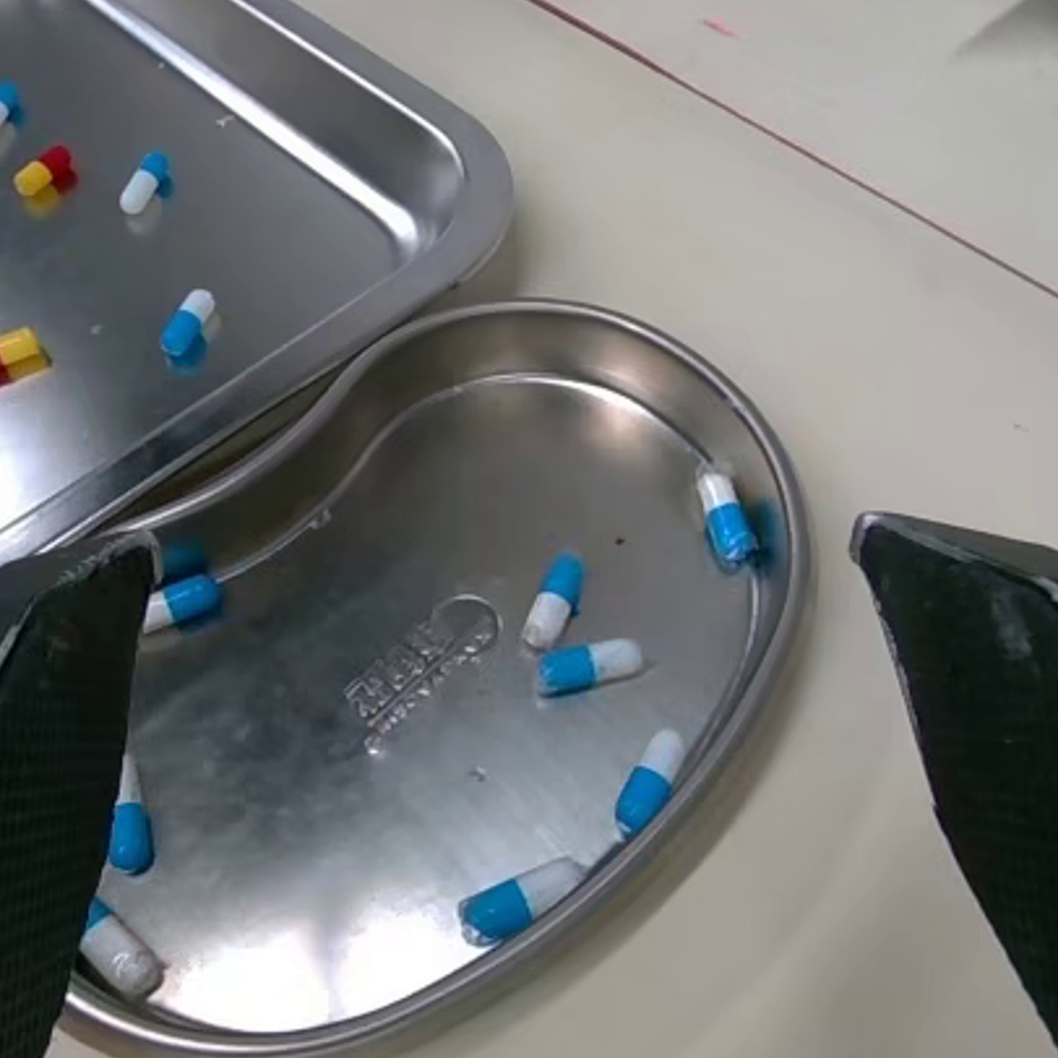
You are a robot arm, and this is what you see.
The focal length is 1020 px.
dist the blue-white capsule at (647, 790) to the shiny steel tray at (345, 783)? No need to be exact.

About 6 centimeters apart.

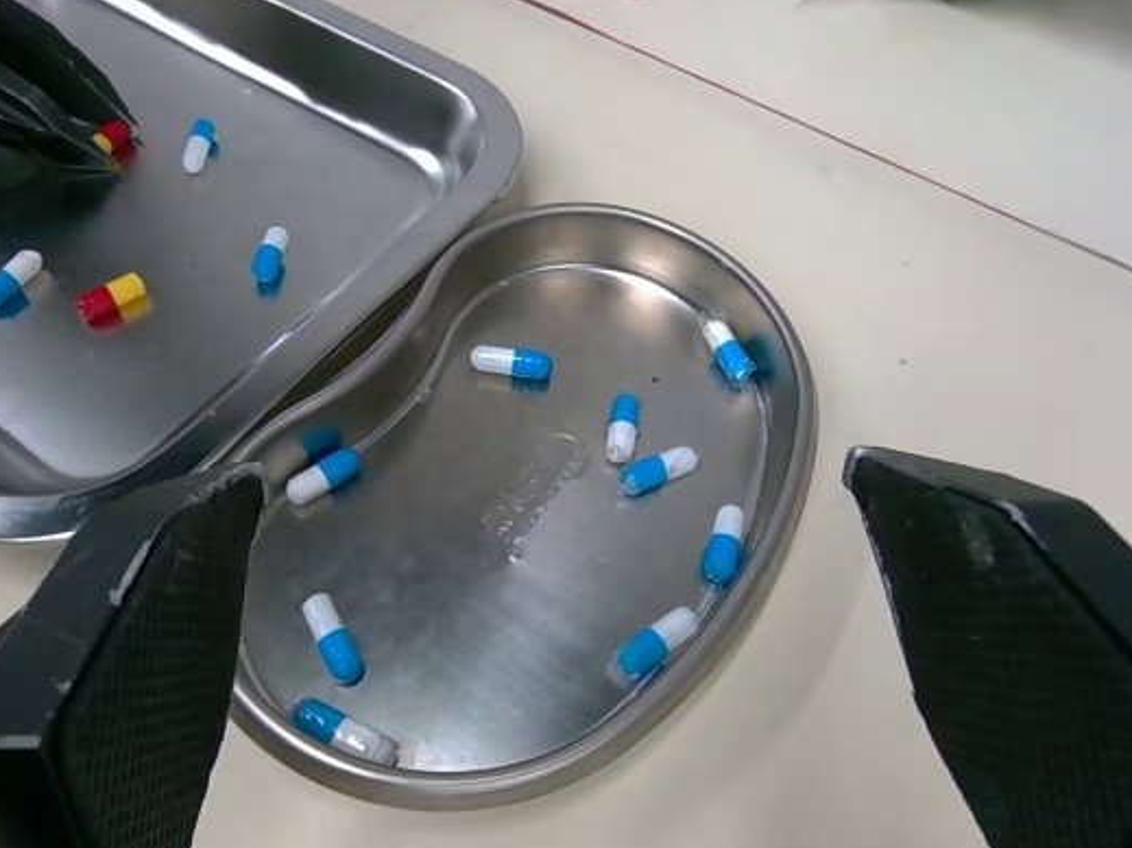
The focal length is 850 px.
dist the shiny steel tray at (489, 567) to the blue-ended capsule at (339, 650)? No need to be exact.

About 4 centimeters apart.

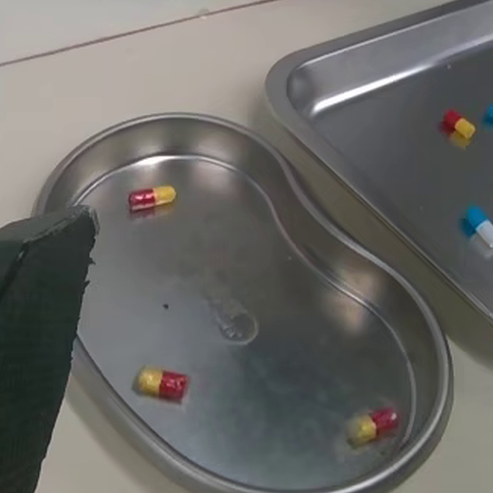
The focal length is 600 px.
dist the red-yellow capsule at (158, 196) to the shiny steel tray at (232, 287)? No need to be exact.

About 5 centimeters apart.

